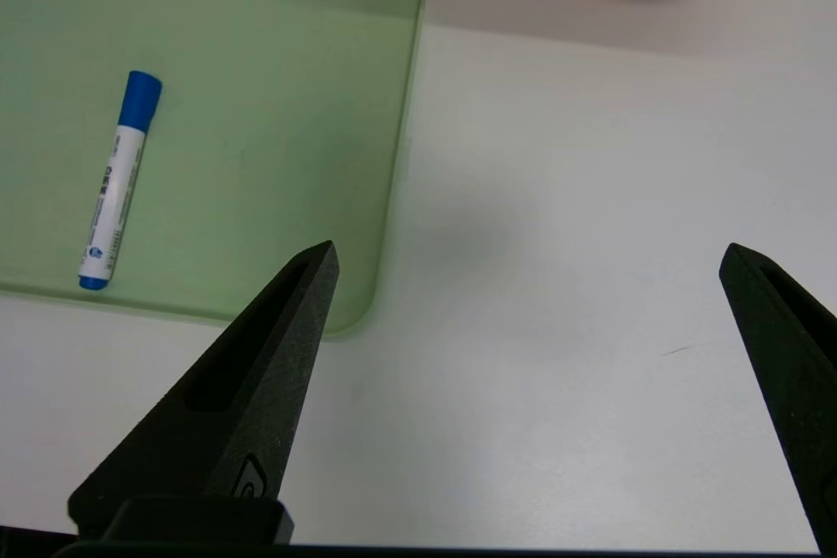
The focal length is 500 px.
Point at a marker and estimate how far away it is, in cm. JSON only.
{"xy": [143, 87], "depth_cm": 32.9}
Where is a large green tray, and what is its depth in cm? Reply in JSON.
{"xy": [281, 70], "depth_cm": 34.6}
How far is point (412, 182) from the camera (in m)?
0.34
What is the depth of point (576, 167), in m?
0.34
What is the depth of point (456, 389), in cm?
32.8
